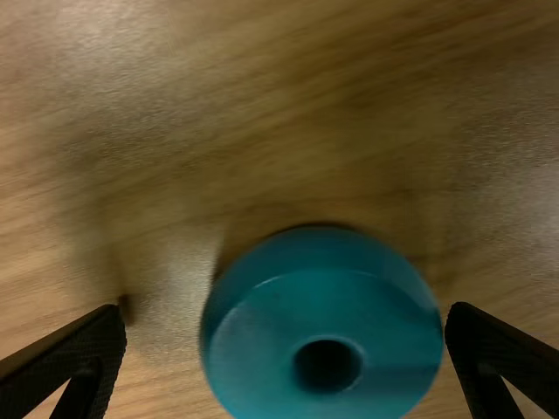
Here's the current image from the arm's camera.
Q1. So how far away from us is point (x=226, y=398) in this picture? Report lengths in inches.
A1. 3.3 inches.

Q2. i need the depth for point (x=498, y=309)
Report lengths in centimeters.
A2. 10.1 centimeters.

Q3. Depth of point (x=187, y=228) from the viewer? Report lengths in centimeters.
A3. 8.6 centimeters.

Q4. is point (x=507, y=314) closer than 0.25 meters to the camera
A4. Yes.

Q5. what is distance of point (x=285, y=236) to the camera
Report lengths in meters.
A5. 0.084 meters.

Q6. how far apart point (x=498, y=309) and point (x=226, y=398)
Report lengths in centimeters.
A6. 8.2 centimeters.

